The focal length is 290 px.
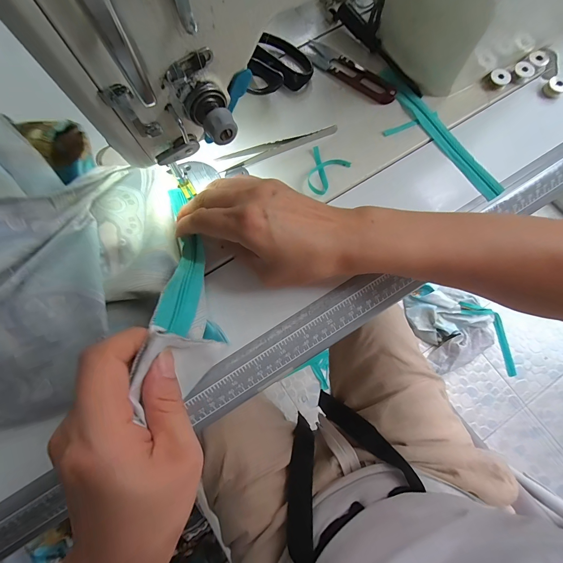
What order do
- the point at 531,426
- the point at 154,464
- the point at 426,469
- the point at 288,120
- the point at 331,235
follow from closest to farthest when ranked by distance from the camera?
the point at 154,464, the point at 331,235, the point at 288,120, the point at 426,469, the point at 531,426

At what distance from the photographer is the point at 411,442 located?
0.392m

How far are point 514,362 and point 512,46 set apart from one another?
99.7 centimetres

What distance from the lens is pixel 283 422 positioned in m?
0.467

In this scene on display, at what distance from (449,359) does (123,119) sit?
1063mm

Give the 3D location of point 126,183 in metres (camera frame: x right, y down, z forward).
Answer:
(-0.156, -0.098, 0.292)

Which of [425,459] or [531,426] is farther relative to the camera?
[531,426]

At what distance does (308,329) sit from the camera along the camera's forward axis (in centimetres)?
26.3

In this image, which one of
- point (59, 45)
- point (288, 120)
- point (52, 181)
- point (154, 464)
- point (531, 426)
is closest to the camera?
point (59, 45)

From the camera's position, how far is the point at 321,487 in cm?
37.3

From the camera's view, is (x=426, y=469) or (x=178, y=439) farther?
(x=426, y=469)

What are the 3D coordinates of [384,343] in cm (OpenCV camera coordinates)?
(15.2, 9.1, 42.6)

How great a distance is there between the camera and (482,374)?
964 millimetres

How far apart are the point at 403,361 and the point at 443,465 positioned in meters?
0.133

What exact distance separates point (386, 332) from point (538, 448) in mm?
920

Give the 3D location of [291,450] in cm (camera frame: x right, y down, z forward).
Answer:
(1.5, 24.6, 42.4)

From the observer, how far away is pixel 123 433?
140mm

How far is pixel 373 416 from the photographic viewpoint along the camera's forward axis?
1.353 ft

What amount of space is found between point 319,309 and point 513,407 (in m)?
1.060

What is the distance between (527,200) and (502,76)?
0.138m

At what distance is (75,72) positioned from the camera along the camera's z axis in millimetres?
130

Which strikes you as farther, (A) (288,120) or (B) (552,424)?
(B) (552,424)

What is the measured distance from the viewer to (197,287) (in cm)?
21.5
